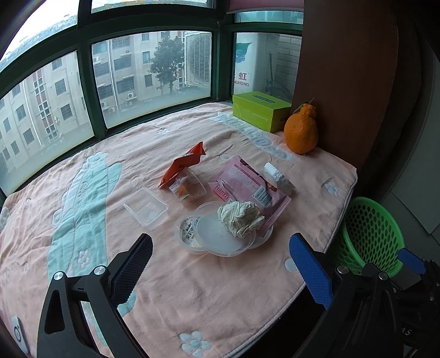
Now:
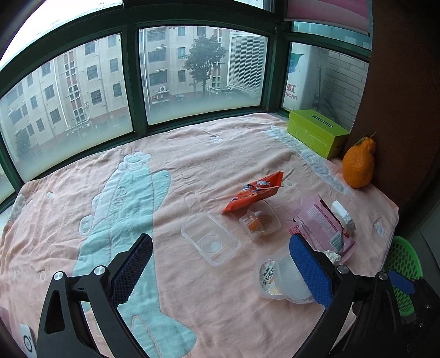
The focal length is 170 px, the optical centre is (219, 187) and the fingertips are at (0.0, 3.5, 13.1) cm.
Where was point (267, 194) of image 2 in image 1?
[189, 162]
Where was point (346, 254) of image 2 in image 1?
[279, 209]
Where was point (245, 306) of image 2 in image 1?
[176, 263]
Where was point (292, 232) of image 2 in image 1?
[216, 192]
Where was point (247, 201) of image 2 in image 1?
[173, 171]
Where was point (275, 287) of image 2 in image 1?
[196, 240]
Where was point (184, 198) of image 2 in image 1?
[130, 181]
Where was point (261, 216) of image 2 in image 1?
[188, 183]
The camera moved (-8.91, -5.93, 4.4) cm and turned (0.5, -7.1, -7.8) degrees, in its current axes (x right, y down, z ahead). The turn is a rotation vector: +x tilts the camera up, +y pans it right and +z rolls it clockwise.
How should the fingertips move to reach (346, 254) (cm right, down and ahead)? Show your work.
Same point in image 1: (279, 209)
Lens distortion: too large to triangulate
Depth ≈ 20.7 cm
Right of the camera ≈ 21.2 cm
Down from the camera ≈ 11.2 cm
From the fingertips = (right, down, depth) − fingertips = (21.2, 11.2, 20.7) − (0.0, 3.5, 13.1) = (21.2, 7.7, 7.6) cm
Between the fingers? no
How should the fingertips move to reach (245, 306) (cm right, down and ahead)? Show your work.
Same point in image 1: (176, 263)
Lens distortion: too large to triangulate
Depth ≈ 19.6 cm
Right of the camera ≈ 3.7 cm
Down from the camera ≈ 16.8 cm
From the fingertips = (right, down, depth) − fingertips = (3.7, 16.8, 19.6) − (0.0, 3.5, 13.1) = (3.7, 13.3, 6.5) cm
Between the fingers? no
